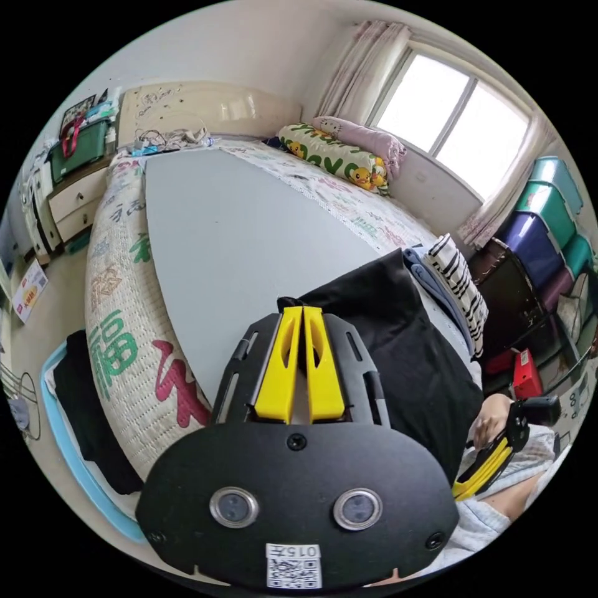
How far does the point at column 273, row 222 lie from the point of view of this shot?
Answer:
The distance between the lens and the point at column 273, row 222 is 20 inches.
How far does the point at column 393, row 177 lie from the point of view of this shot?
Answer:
The distance between the lens and the point at column 393, row 177 is 71 inches.
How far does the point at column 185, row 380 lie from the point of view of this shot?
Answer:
The distance between the lens and the point at column 185, row 380 is 9 inches.
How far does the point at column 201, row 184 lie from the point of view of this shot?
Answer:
The distance between the lens and the point at column 201, row 184 is 22 inches.
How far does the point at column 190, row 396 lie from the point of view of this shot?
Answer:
The distance between the lens and the point at column 190, row 396 is 8 inches.
